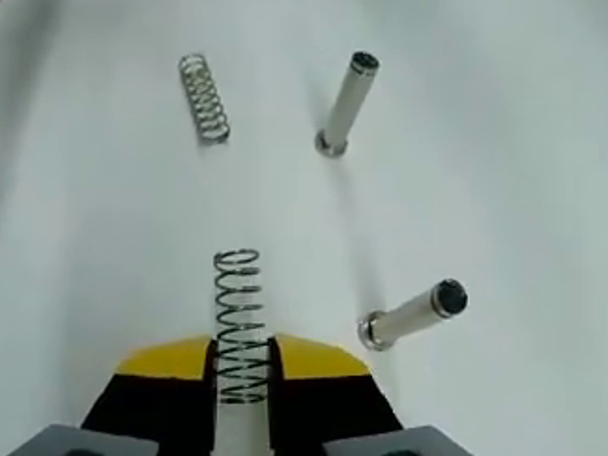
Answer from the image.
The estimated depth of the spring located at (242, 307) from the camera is 15.4 centimeters.
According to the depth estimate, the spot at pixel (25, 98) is 16.9 centimeters from the camera.
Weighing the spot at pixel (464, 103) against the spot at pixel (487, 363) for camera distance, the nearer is the spot at pixel (487, 363).
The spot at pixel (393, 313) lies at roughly 14.0 centimeters from the camera.
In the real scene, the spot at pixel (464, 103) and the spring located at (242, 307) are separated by 18.9 centimeters, point to point.
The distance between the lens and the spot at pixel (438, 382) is 15.9 centimeters.
